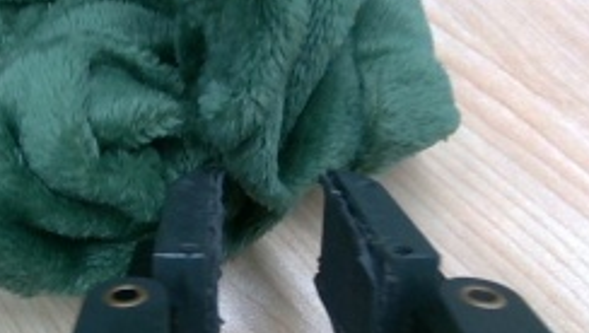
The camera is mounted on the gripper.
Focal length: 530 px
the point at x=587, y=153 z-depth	17.5 centimeters
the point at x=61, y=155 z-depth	7.9 centimeters
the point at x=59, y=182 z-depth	8.0 centimeters
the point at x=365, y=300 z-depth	7.5 centimeters
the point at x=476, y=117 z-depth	17.1 centimeters
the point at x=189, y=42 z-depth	10.6 centimeters
